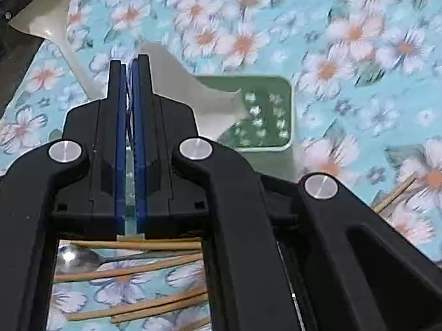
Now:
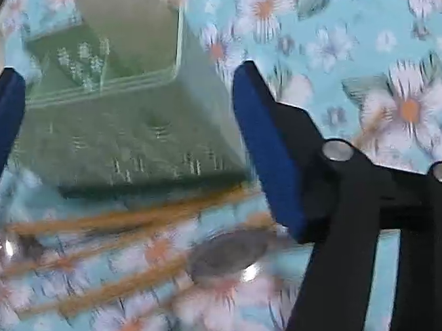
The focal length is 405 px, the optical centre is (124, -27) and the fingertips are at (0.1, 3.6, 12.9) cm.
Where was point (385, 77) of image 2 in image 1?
[420, 147]
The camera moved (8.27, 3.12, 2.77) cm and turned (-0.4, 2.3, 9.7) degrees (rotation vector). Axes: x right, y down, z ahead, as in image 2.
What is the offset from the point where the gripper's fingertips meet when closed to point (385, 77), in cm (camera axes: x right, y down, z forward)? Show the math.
In image 1: (420, 147)
Lens distortion: too large to triangulate
Estimated depth ≈ 25.1 cm
Right of the camera ≈ 19.6 cm
Down from the camera ≈ 7.8 cm
From the fingertips = (right, down, depth) − fingertips = (19.6, 7.8, 25.1) − (0.1, 3.6, 12.9) = (19.5, 4.2, 12.2) cm
If I closed now, would that point be between the fingertips? no
